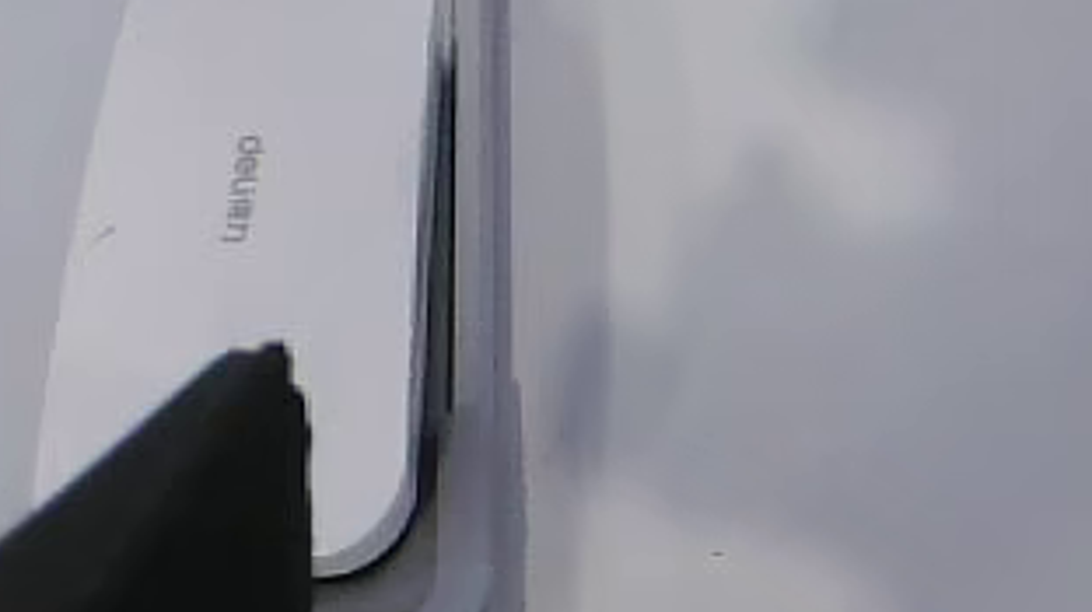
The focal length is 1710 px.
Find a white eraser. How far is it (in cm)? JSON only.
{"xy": [253, 208], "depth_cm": 30.4}
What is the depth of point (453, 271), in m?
0.336
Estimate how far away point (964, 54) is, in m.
0.384
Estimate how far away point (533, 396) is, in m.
0.332
